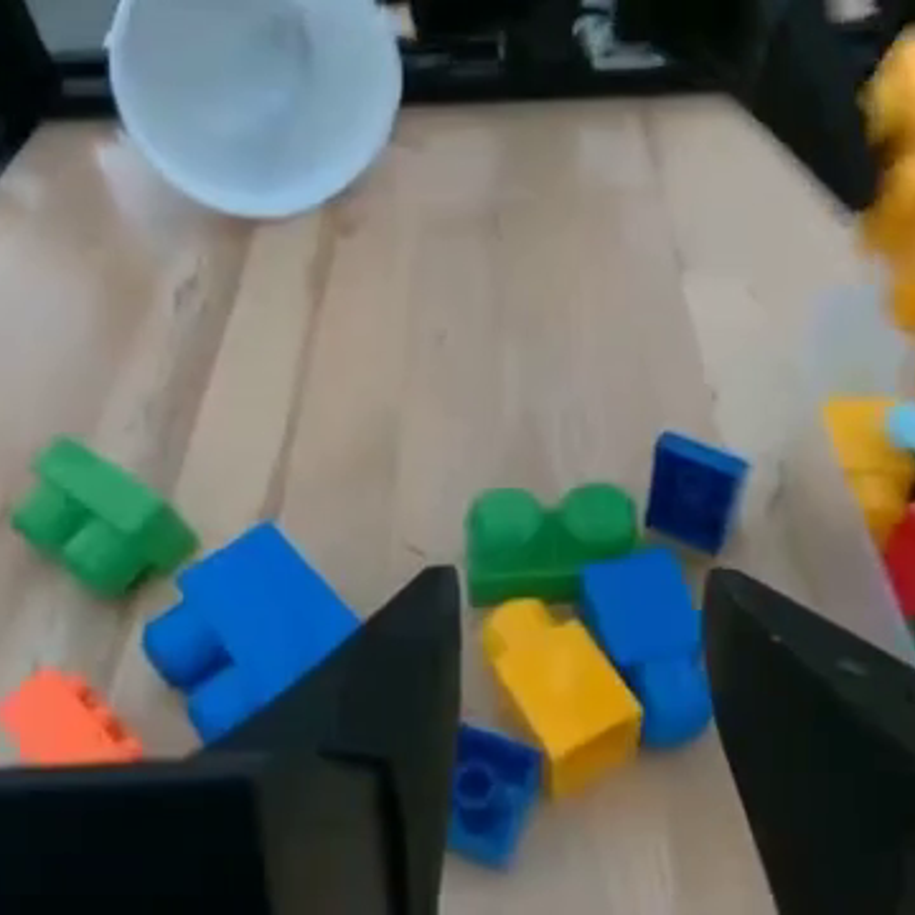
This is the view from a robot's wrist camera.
Prompt: If the photo is flipped horizontally, on which side of the blue block @ x=697, y=479 would the green block @ x=535, y=545 appear: left or right?
Options: left | right
Response: right

Prompt: Were the photo printed and hung upside down on a wall, which of the blue block @ x=697, y=479 or the yellow block @ x=573, y=702 would be seen nearer the floor?
Options: the yellow block | the blue block
Response: the blue block

Prompt: A horizontal line sweeps up the photo from the bottom edge. Which of the green block @ x=535, y=545 or the yellow block @ x=573, y=702 does it touch first?
Options: the yellow block | the green block
Response: the yellow block

